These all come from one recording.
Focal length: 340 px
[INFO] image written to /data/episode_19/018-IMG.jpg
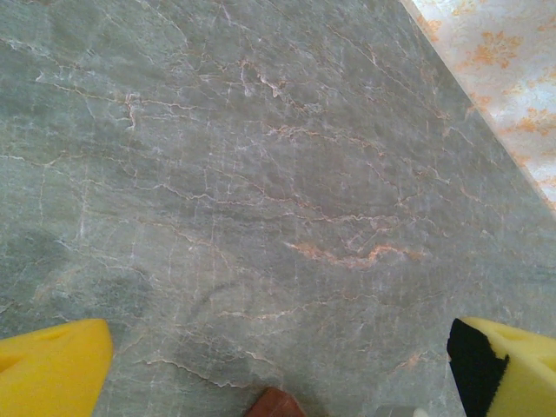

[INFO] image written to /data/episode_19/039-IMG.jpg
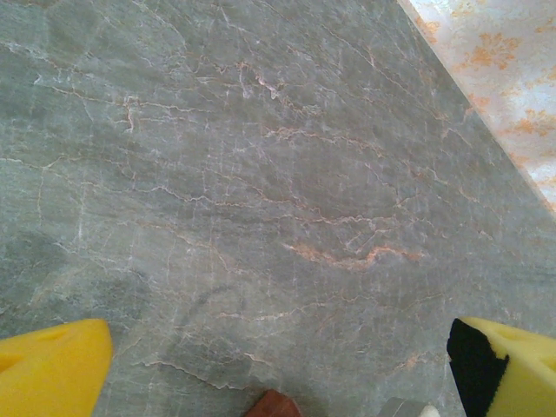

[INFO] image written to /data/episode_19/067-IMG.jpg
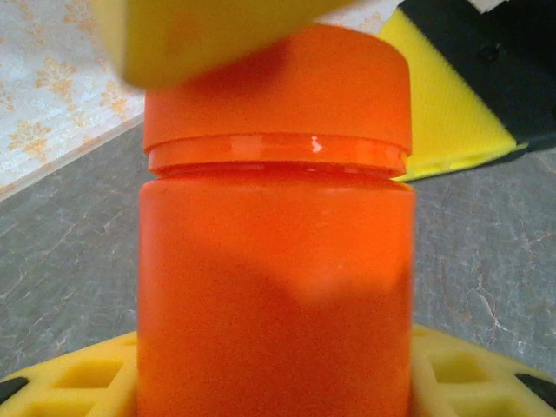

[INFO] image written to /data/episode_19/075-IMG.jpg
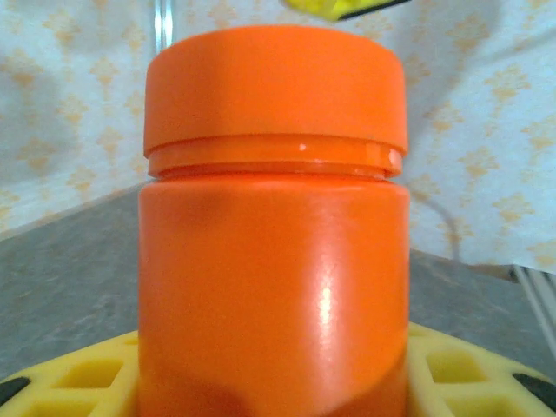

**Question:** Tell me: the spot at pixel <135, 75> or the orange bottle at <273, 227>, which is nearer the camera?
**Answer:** the orange bottle at <273, 227>

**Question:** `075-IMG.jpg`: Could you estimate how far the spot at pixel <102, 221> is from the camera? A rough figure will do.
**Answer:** ~56 centimetres

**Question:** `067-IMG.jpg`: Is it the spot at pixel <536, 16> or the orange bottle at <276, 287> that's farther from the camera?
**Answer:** the spot at pixel <536, 16>

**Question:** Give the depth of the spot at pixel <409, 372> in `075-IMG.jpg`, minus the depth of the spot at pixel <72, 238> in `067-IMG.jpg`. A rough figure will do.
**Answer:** -33 centimetres

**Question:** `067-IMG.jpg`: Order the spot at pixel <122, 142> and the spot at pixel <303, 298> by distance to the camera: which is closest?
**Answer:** the spot at pixel <303, 298>

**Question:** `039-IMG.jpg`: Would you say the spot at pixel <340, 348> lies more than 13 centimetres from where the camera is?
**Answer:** yes

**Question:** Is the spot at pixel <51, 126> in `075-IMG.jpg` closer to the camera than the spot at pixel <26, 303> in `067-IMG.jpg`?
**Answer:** no

